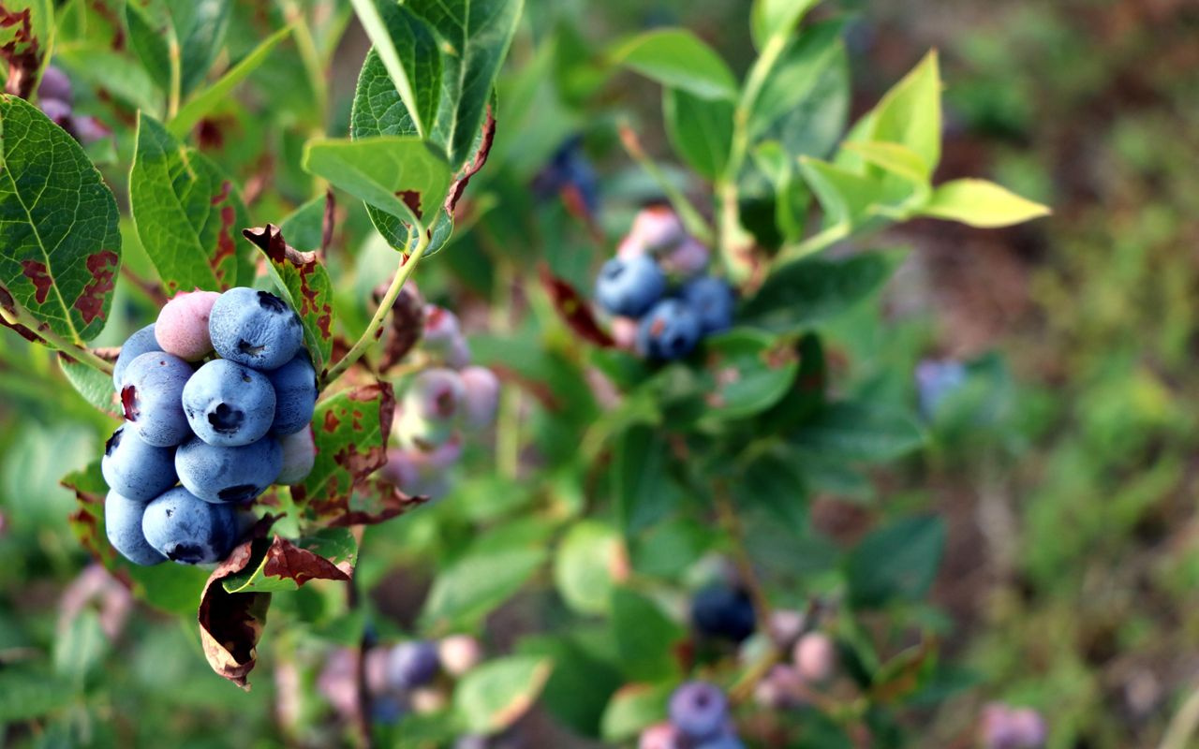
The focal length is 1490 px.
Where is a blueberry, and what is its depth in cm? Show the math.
Pixel: (228, 469)
Edges: (176, 470), (282, 466)
Apparent size = sqrt((282 - 176)^2 + (470 - 466)^2) = 106 px
True size ≈ 1.4 cm
Depth = focal length * true size / apparent size = 1490 * 1.4 / 106 = 19.7 cm
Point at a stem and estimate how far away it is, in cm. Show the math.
Pixel: (381, 309)
Edges: (328, 384), (428, 234)
Apparent size = sqrt((428 - 328)^2 + (384 - 234)^2) = 180 px
True size ≈ 2.4 cm
Depth = focal length * true size / apparent size = 1490 * 2.4 / 180 = 19.9 cm
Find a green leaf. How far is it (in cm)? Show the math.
Pixel: (185, 213)
Edges: (141, 112), (221, 287)
Apparent size = sqrt((221 - 141)^2 + (287 - 112)^2) = 192 px
True size ≈ 2.8 cm
Depth = focal length * true size / apparent size = 1490 * 2.8 / 192 = 21.7 cm
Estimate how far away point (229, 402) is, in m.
0.184
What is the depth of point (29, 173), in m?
0.197
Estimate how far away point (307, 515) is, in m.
0.216
